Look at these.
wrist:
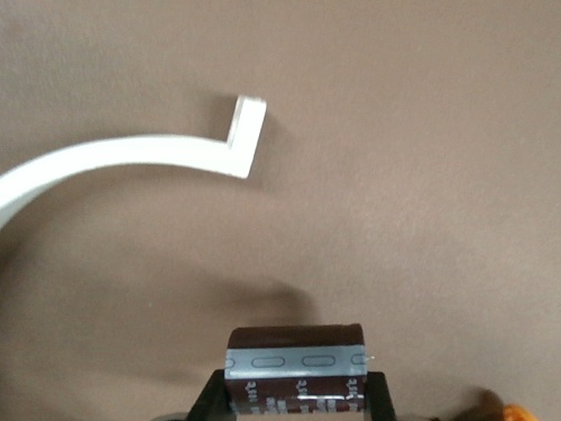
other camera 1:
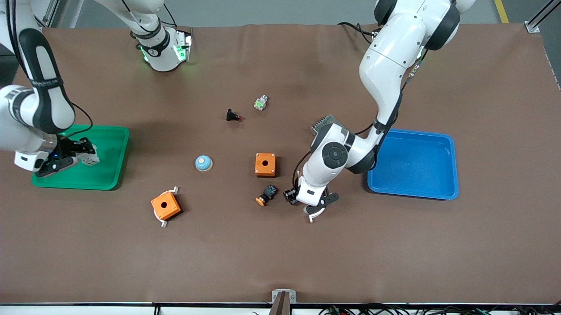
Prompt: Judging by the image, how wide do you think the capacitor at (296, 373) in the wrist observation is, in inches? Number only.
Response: 1.1

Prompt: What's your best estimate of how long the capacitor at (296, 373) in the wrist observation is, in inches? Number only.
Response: 1.8

